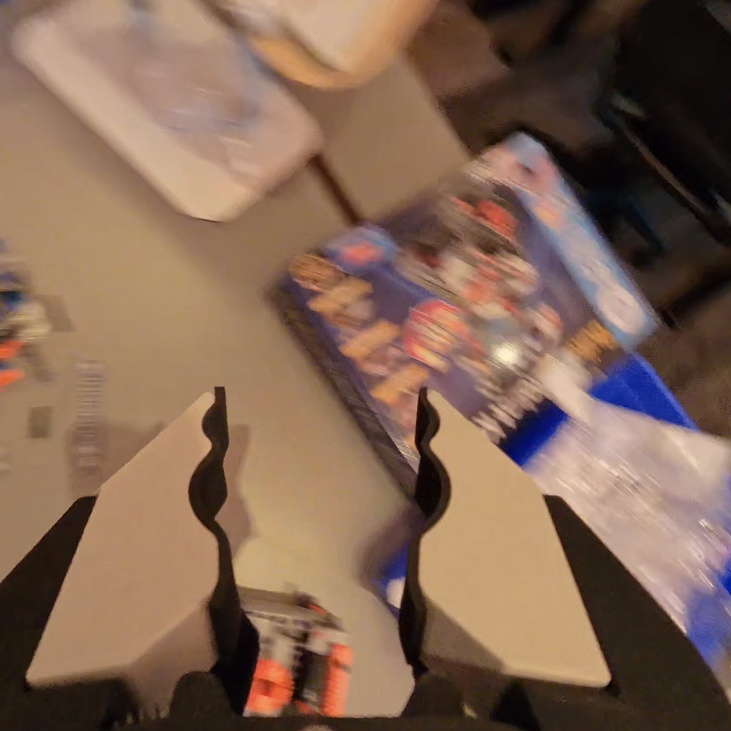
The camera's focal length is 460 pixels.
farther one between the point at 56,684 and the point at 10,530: point at 10,530
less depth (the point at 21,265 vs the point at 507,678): point at 507,678
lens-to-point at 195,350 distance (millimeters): 394
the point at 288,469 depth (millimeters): 390
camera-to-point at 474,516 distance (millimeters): 85
